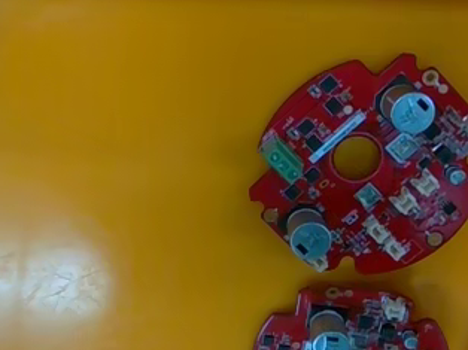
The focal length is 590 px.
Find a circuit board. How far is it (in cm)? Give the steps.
Position in the image: (422, 182)
Endpoints: (286, 242), (455, 91)
Size in pixels = √((455 - 286)² + (242 - 91)²) = 227 px
Actual size ≈ 8.9 cm
Depth = focal length × actual size / size in pixels = 590 × 8.9 / 227 = 23.1 cm
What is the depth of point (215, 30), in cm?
22.3
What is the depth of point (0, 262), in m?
0.256
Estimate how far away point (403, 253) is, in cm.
23.9
